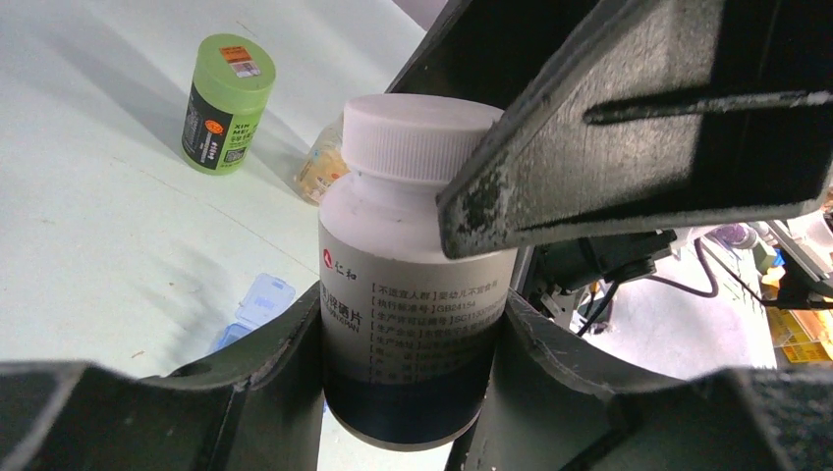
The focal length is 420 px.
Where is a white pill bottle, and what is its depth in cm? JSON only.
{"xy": [412, 303], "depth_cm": 9.3}
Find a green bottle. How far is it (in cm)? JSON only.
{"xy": [233, 82], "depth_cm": 27.2}
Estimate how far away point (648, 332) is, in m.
0.596
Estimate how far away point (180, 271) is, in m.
0.305
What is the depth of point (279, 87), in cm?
42.8
